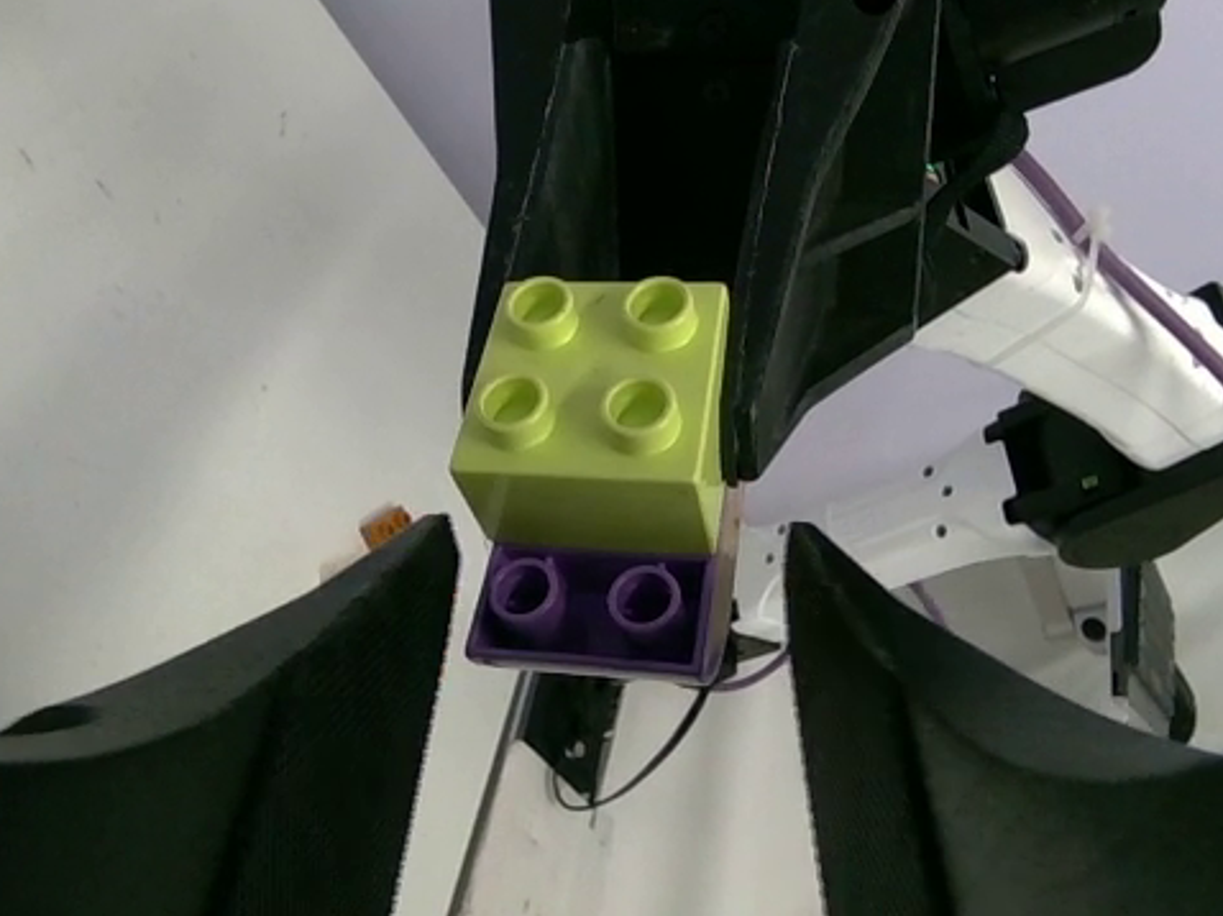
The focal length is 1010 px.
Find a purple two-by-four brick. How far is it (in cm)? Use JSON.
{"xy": [569, 612], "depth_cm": 13.3}
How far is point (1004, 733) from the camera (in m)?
0.07
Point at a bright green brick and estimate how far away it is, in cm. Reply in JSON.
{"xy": [587, 446], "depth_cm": 11.9}
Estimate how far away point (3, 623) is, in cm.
38.0
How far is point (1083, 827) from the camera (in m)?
0.04
